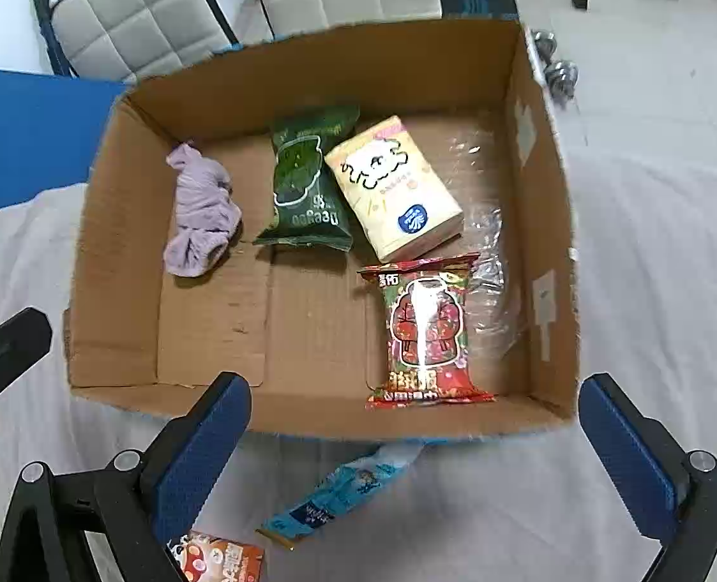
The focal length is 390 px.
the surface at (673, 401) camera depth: 9 inches
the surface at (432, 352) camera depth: 9 inches
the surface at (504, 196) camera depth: 11 inches
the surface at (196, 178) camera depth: 11 inches
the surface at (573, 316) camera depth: 6 inches
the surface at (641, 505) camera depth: 2 inches
